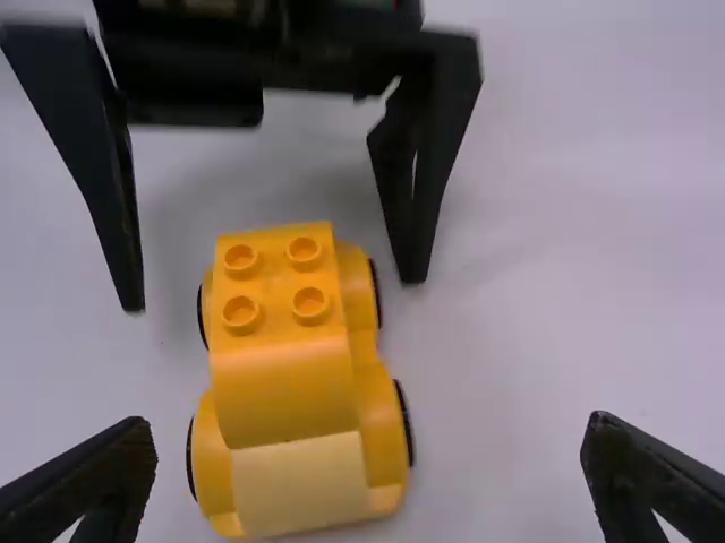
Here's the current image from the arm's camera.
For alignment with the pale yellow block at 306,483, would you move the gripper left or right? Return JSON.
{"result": "left"}
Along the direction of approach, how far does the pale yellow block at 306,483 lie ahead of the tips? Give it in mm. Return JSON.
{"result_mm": 6}
